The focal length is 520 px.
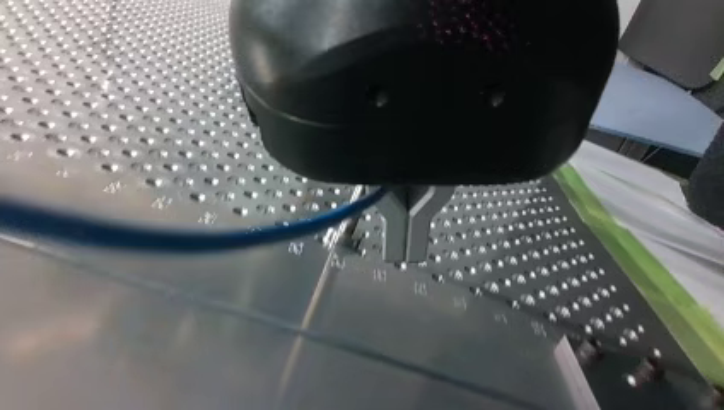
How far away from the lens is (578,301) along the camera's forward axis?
0.29 meters

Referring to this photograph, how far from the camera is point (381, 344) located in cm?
19.4

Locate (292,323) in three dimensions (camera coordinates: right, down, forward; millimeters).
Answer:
(-27, 37, 185)

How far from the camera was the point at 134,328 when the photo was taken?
157 millimetres

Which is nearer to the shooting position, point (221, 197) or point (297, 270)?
point (297, 270)

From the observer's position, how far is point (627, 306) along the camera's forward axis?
30.7cm

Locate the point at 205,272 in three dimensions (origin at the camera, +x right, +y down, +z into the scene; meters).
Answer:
(-0.060, 0.019, 0.192)

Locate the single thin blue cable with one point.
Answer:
(171, 234)

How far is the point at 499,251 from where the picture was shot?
1.011 ft

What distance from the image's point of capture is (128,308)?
0.16m

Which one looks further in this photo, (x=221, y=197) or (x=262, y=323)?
(x=221, y=197)

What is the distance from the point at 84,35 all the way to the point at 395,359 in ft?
1.14

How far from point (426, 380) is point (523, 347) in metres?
0.06

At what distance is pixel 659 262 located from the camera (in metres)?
0.40

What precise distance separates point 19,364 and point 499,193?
1.117 ft

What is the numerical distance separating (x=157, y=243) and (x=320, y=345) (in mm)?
70

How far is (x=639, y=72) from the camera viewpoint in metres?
1.23

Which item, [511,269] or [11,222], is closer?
[11,222]
